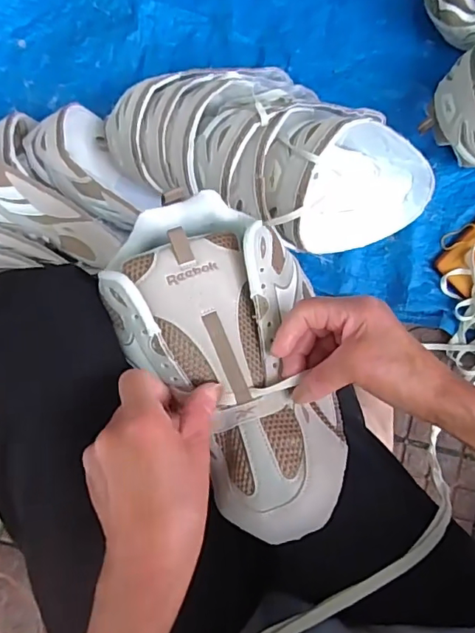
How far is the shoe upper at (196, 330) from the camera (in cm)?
35.1
